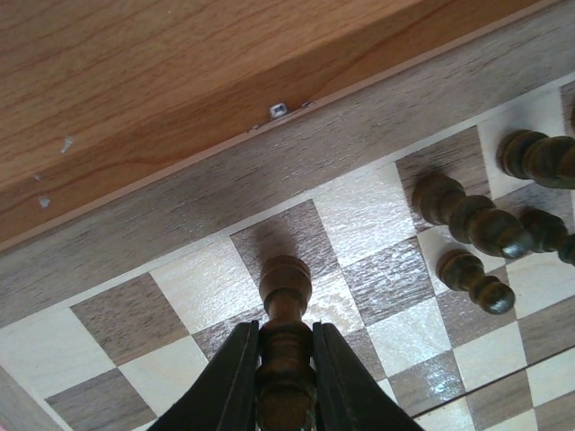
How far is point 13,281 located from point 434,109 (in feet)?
0.489

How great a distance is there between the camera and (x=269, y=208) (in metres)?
0.118

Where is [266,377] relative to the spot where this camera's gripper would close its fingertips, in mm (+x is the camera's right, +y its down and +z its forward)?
(-5, 1, -17)

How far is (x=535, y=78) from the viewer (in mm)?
115

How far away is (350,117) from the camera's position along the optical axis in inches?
4.38

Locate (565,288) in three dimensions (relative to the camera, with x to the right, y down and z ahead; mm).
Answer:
(119, 30, 147)

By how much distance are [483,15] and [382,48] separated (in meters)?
0.041

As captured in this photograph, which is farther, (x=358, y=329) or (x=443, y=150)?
(x=358, y=329)

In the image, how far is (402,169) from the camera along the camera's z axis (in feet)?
0.391

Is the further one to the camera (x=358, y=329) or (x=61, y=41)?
(x=358, y=329)

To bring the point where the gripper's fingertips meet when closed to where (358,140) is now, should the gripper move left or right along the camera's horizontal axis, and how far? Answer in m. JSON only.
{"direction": "right", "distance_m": 0.024}

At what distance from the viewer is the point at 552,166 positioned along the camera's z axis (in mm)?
100

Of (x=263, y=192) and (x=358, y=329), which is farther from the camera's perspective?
(x=358, y=329)

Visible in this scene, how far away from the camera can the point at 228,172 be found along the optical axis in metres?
0.112

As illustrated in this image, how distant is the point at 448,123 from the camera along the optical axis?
0.116 m

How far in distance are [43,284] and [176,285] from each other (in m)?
0.043

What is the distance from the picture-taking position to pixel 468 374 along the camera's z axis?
0.156m

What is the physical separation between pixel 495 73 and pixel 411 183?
0.143 ft

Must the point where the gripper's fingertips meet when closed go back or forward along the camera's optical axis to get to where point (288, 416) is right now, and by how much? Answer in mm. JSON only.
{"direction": "back", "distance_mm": 22}

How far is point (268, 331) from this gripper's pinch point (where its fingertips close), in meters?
0.009

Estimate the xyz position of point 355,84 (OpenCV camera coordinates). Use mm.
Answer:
(25, -47, 125)

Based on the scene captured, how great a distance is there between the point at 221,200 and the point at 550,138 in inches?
4.05

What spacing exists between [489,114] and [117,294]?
0.141 meters

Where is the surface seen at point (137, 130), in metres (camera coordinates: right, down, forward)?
(-0.053, -0.032, 0.127)

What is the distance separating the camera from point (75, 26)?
0.373 ft
